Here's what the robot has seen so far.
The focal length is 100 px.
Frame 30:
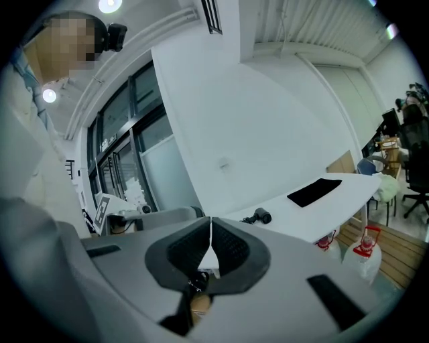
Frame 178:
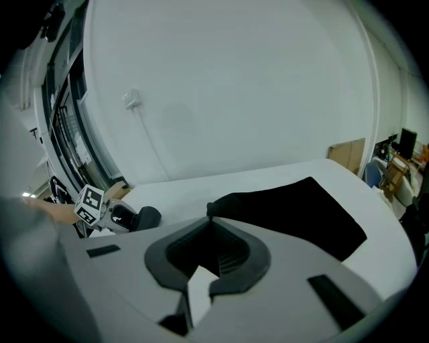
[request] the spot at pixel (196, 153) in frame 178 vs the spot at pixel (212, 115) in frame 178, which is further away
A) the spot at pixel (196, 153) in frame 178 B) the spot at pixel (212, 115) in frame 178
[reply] A
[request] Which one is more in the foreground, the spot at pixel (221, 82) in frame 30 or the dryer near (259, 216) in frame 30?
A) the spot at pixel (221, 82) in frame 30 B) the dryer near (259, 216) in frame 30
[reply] B
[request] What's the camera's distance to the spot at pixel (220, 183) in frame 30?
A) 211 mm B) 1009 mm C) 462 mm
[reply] B
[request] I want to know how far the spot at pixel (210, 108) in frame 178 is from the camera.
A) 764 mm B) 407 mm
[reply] B
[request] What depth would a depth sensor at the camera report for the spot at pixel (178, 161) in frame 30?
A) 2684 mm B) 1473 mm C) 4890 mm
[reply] B
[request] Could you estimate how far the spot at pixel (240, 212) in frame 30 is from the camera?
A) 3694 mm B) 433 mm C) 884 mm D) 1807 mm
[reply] C
